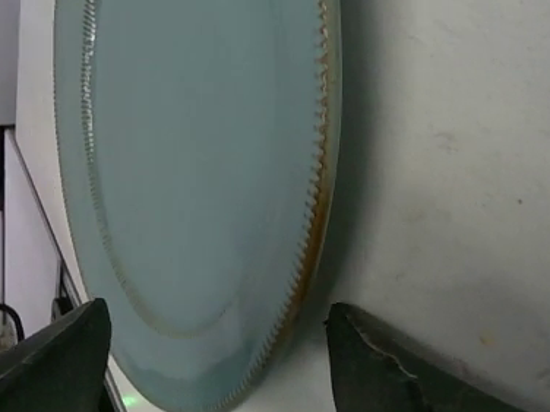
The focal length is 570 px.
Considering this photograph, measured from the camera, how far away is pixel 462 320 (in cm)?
11.6

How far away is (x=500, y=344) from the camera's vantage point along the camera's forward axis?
0.358 ft

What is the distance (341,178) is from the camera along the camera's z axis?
0.14 metres

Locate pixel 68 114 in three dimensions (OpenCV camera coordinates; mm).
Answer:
(-109, -48, 300)

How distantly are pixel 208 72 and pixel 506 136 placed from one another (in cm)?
11.8

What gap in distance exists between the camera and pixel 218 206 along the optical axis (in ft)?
0.65

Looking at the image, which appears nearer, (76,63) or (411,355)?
(411,355)

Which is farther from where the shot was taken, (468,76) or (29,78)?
(29,78)

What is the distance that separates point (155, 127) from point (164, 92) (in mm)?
16

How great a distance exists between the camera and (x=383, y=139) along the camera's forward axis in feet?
0.43

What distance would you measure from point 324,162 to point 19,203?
18.28 inches

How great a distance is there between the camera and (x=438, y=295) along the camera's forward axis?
4.78 inches

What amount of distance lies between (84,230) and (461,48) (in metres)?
0.23

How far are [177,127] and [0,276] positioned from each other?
50.5 cm

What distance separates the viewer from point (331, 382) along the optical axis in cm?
15.0

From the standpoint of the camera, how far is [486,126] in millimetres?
111

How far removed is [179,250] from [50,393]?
12.3cm

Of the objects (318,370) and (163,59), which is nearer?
(318,370)

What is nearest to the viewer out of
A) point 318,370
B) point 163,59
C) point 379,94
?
point 379,94

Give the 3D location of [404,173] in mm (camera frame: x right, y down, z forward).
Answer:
(28, -7, 128)

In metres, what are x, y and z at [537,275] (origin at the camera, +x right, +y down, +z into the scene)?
(0.046, 0.012, 0.103)

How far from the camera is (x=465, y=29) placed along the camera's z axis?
114 millimetres

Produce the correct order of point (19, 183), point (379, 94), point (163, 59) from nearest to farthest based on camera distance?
point (379, 94) → point (163, 59) → point (19, 183)
